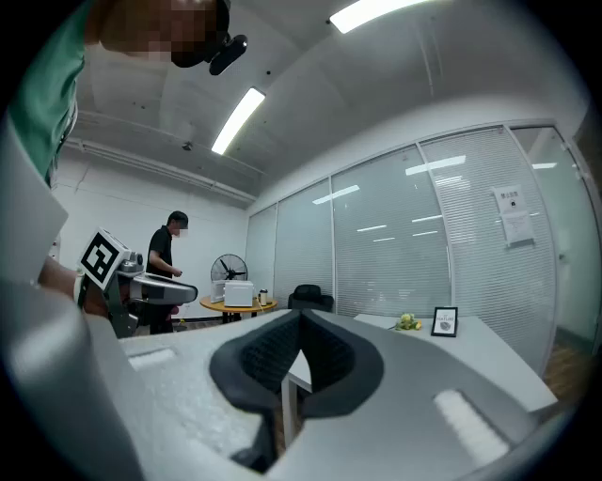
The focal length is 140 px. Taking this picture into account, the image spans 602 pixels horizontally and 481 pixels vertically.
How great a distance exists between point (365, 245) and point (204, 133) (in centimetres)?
340.3

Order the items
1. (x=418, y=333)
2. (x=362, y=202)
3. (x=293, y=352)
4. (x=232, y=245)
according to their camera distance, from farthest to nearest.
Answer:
(x=232, y=245), (x=362, y=202), (x=418, y=333), (x=293, y=352)

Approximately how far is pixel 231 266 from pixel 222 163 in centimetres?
238.5

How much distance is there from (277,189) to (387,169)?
1912 millimetres

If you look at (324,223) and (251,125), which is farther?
(251,125)

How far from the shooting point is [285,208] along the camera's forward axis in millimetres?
2362

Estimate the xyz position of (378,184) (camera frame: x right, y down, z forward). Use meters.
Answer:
(0.827, -0.589, 1.364)

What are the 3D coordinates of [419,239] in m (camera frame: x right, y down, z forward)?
(1.028, -0.001, 1.026)

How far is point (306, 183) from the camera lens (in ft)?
6.964

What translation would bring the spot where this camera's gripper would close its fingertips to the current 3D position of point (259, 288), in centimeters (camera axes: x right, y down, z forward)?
(-77.5, 86.1, 236.2)

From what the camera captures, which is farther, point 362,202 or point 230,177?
point 230,177

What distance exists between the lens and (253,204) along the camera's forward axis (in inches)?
126.71

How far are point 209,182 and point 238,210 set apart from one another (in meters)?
0.989

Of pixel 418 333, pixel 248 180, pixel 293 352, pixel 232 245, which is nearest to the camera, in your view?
pixel 293 352

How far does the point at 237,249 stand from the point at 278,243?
4.290 feet

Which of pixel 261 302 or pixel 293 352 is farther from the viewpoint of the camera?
pixel 261 302

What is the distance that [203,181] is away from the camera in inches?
93.39

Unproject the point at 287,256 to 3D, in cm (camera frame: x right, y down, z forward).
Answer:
(-21.5, 26.6, 210.5)

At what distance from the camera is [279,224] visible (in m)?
2.372

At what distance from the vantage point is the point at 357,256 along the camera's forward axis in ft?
4.577

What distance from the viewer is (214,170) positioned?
281.1 centimetres

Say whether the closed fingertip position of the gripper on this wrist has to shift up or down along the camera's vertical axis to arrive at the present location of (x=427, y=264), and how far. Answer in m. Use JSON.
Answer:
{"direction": "down", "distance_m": 0.158}

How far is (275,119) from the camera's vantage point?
2.133m

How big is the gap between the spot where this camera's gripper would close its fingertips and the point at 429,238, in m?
1.398

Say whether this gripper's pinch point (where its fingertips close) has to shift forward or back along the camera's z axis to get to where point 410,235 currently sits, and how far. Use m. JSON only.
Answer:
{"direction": "forward", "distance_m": 0.979}

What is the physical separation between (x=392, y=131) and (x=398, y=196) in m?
0.917

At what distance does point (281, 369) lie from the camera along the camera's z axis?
78mm
